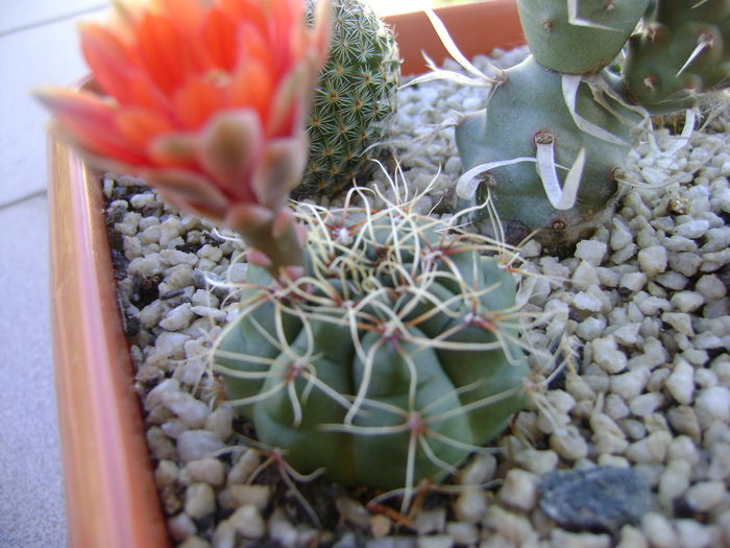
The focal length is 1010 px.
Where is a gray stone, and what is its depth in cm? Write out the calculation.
Pixel: (595, 498)
Opposite edges: (540, 497), (652, 499)
Size in pixels = sqrt((652 - 540)^2 + (499 - 497)^2) = 112 px
True size: about 2.0 cm
Distance = focal length * true size / size in pixels = 1010 * 2.0 / 112 = 18.0 cm
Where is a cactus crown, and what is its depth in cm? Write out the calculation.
Pixel: (380, 349)
Opposite edges: (229, 399), (517, 305)
Size in pixels = sqrt((517 - 229)^2 + (399 - 305)^2) = 303 px
True size: about 5.3 cm
Distance = focal length * true size / size in pixels = 1010 * 5.3 / 303 = 17.7 cm
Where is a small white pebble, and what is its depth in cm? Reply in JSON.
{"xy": [681, 382], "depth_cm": 20.1}
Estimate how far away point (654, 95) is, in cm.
22.4
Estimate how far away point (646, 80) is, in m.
0.222
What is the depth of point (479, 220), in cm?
24.6
